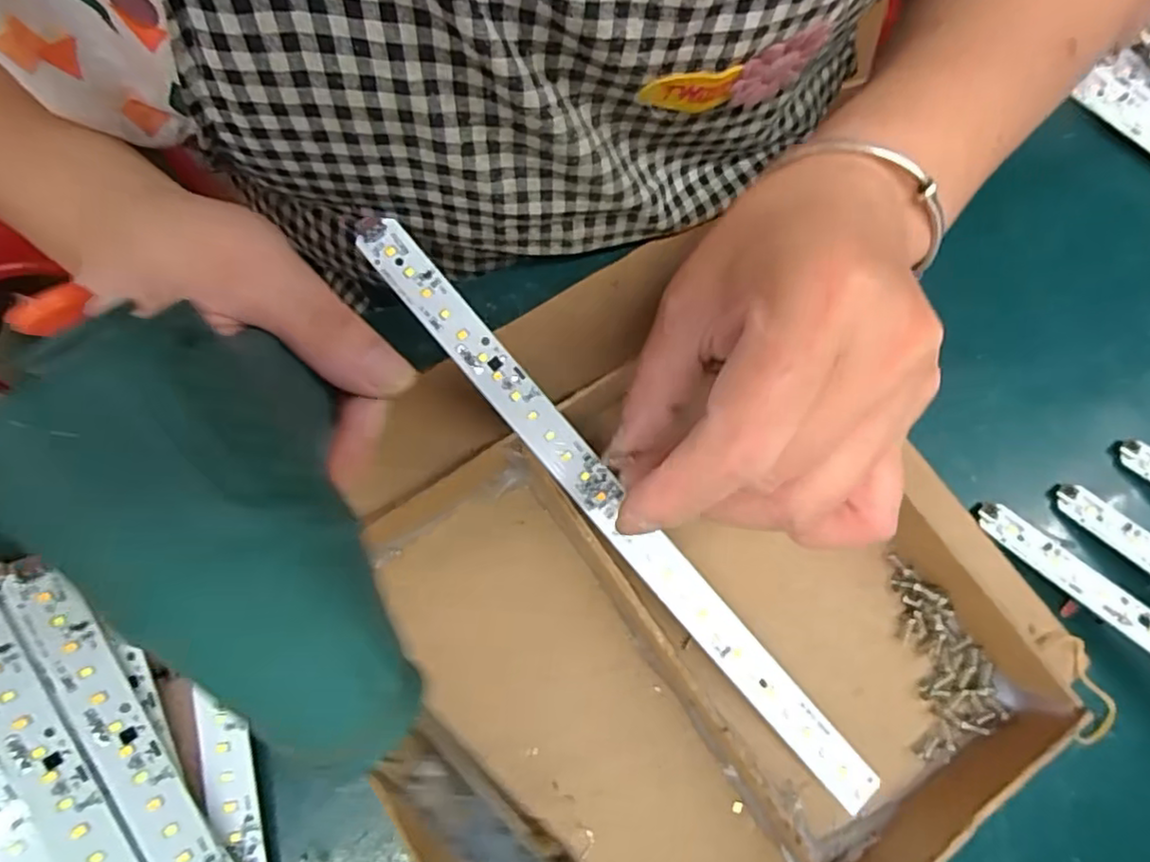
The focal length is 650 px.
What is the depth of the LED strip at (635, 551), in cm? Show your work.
Endpoints: (364, 220), (867, 804)
Physical size ≈ 29.2 cm
Size in the image = √((867 - 364)² + (804 - 220)²) = 771 px
Distance from the camera = focal length × physical size / size in the image = 650 × 29.2 / 771 = 24.6 cm
